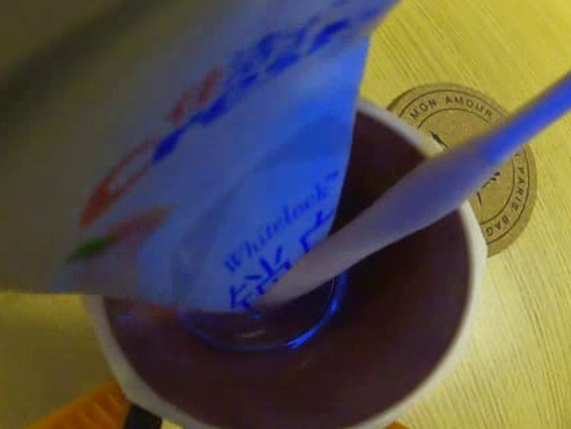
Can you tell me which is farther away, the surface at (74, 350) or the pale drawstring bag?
I can't find the pale drawstring bag in this picture.
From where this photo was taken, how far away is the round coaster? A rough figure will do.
21 cm.
